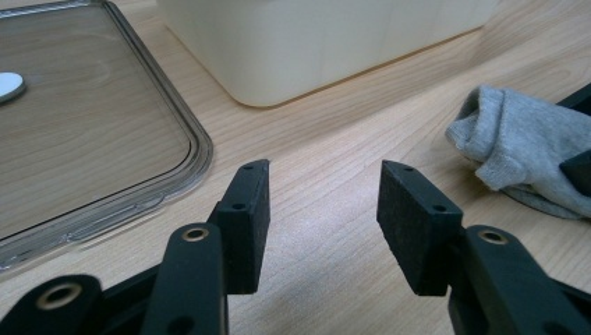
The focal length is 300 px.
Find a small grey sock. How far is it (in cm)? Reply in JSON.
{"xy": [516, 133], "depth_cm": 13.3}
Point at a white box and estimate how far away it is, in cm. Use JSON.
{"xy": [278, 48], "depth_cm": 17.1}
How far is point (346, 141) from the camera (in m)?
0.18
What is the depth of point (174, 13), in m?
0.23
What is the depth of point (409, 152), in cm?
18.0
